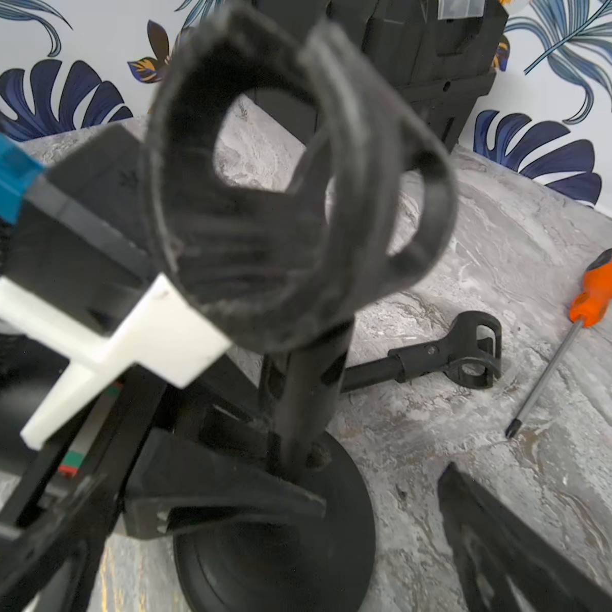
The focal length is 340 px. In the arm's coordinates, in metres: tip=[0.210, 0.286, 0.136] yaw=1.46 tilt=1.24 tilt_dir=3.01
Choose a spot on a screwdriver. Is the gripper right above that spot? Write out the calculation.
Screwdriver: at (610, 271)
Where the gripper would land: (265, 570)
Gap right in the picture ≈ 0.321 m
Gap up in the picture ≈ 0.221 m
Picture right, in the arm's axes = (cos(yaw), sin(yaw)) = (cos(1.46), sin(1.46)) = (0.111, 0.994)
Picture up, in the arm's axes = (-sin(yaw), cos(yaw)) = (-0.994, 0.111)
Move = gap right × picture right + gap up × picture up = 0.321 × (0.111, 0.994) + 0.221 × (-0.994, 0.111) = (-0.184, 0.344) m
Goal = tip + move = (0.210, 0.286) + (-0.184, 0.344) = (0.026, 0.630) m
Distance to move = √((-0.184)² + 0.344²) = 0.390 m
Lined up (within 0.02 m)? 0.390 ≥ 0.02, so no
